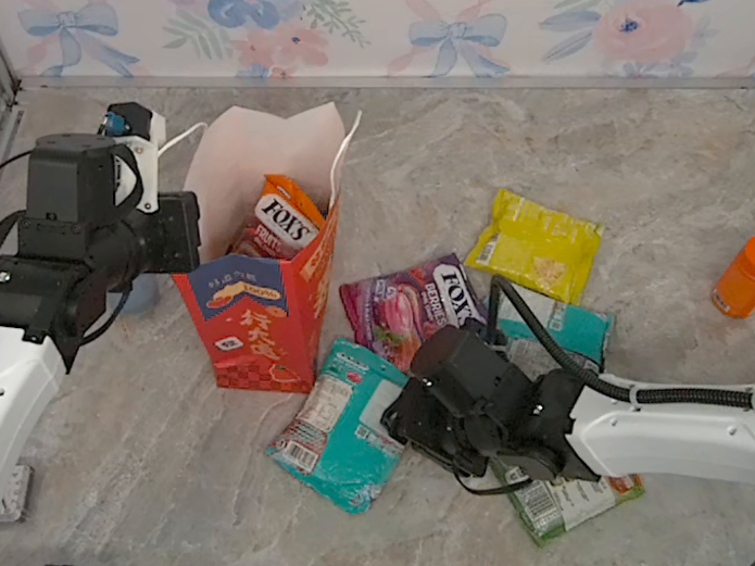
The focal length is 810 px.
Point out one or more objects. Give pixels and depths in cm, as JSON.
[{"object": "yellow chips snack bag", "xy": [526, 244], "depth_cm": 100.9}, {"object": "small square clock", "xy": [11, 507], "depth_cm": 81.5}]
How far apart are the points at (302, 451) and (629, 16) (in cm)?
77.0
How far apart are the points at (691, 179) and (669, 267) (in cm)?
15.8
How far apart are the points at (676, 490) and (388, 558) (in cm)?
31.4
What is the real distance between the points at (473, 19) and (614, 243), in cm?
37.8
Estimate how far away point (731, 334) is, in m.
0.973
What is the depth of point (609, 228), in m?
1.066
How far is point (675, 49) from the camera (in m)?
1.227
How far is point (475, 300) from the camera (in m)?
0.978
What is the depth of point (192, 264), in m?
0.684
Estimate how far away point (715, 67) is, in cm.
125.3
